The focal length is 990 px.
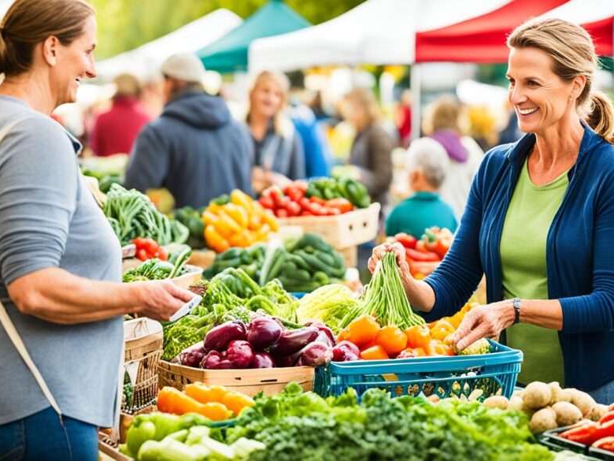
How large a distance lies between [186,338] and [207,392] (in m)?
0.83

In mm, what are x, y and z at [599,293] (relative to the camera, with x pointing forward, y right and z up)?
(3344, 992, -214)

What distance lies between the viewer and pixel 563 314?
11.0ft

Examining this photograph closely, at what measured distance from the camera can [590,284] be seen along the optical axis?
3518 mm

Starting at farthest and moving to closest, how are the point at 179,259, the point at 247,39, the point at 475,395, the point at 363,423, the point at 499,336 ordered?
the point at 247,39 > the point at 179,259 > the point at 499,336 > the point at 475,395 > the point at 363,423

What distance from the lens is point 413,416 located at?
264 cm

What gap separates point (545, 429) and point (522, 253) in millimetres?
868

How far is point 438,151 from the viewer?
751 cm

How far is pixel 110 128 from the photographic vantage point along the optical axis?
1305 cm

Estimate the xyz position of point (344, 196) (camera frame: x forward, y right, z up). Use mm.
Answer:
(8014, 303, 275)

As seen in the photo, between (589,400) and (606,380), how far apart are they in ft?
1.52

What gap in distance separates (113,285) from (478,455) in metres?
1.05

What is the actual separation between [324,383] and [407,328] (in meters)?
0.50

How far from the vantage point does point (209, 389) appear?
10.2ft

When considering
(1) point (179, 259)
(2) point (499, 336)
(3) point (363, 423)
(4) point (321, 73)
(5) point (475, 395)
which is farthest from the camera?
(4) point (321, 73)

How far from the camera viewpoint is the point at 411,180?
24.5ft

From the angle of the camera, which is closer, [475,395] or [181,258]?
[475,395]

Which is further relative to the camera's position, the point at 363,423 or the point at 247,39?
the point at 247,39

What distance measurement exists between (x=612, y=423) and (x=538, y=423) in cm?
22

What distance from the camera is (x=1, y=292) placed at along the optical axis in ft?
8.64

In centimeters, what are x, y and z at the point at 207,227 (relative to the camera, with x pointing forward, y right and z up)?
(675, -68, 2)

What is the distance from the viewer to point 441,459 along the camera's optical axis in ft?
7.94

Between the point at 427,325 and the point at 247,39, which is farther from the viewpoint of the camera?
the point at 247,39
